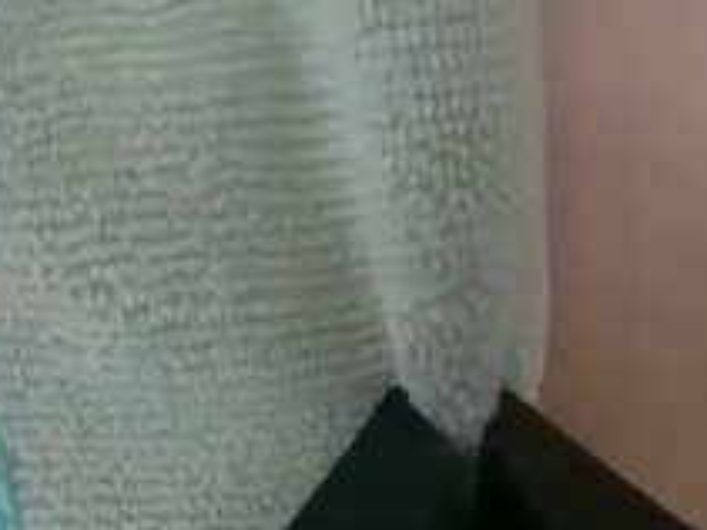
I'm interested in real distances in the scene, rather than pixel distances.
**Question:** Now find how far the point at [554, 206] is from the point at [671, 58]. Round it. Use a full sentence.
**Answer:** Taking depth into account, the point at [671, 58] and the point at [554, 206] are 0.02 m apart.

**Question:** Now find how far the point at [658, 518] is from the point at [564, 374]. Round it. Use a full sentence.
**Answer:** Taking depth into account, the point at [564, 374] and the point at [658, 518] are 0.03 m apart.

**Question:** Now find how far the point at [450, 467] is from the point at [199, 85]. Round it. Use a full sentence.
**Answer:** Taking depth into account, the point at [199, 85] and the point at [450, 467] are 0.04 m apart.

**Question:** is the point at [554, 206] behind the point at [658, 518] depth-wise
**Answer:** Yes.

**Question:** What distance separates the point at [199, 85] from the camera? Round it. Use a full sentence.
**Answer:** The point at [199, 85] has a depth from the camera of 0.11 m.

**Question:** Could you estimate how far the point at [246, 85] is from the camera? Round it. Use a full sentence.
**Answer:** The point at [246, 85] has a depth from the camera of 0.11 m.

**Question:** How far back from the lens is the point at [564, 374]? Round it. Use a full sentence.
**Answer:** The range from the camera to the point at [564, 374] is 0.11 m.

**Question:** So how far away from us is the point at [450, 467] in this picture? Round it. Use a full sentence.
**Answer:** The distance between the lens and the point at [450, 467] is 0.09 m.

